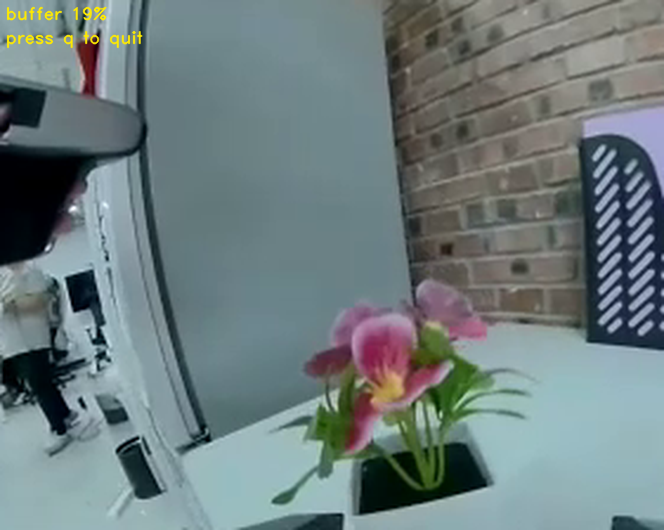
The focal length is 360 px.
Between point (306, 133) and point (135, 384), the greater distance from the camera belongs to point (306, 133).
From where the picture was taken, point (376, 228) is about 31 inches away.
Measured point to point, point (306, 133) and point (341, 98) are 5 inches apart.
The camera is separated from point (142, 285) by 21 inches.
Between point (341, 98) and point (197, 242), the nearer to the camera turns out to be point (197, 242).
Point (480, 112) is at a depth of 27 inches.
